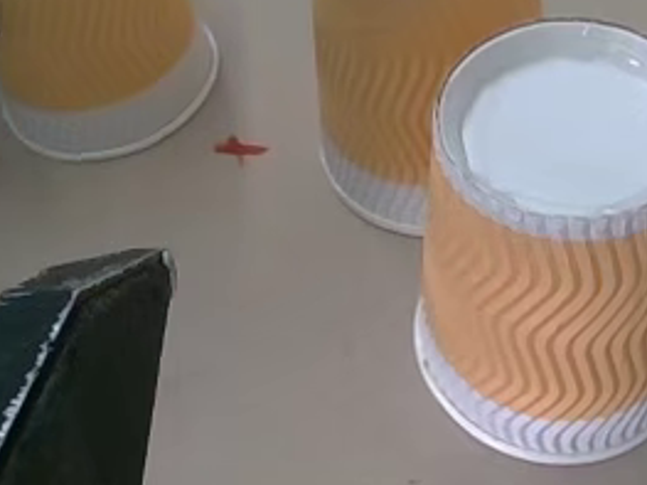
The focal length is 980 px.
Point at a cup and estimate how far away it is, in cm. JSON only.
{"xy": [569, 188], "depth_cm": 18.5}
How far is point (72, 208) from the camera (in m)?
0.296
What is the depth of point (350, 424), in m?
0.248
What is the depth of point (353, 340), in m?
0.262
